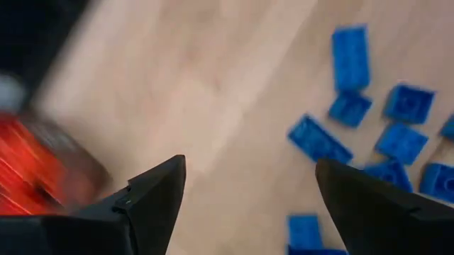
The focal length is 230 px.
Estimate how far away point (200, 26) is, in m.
0.313
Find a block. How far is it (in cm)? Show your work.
Location: (397, 142)
Edges: (392, 157), (410, 127)
Apparent size = sqrt((410 - 392)**2 + (157 - 127)**2) = 35 px
True size ~ 3.5 cm
Depth = focal length * true size / apparent size = 230 * 3.5 / 35 = 23.0 cm
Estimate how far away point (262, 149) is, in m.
0.279
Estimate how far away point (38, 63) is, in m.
0.353
